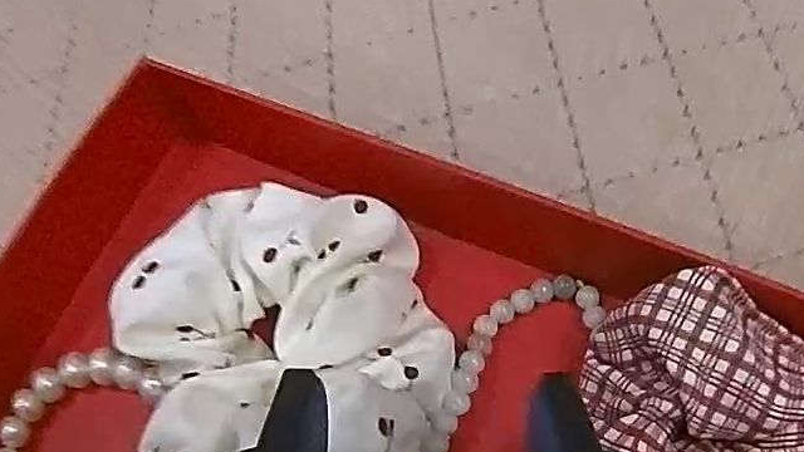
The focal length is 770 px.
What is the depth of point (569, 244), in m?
0.172
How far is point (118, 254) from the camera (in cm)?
21.0
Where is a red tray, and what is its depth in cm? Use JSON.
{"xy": [173, 137], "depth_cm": 22.5}
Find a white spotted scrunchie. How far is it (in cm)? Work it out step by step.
Location: (320, 263)
Edge pixels: (154, 372), (444, 325)
Span in the image = √((444 - 154)² + (372 - 325)²) = 294 px
Actual span ≈ 6.8 cm
Distance from the camera = focal length × actual span / span in the image = 770 × 6.8 / 294 = 17.8 cm
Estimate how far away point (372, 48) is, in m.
0.239
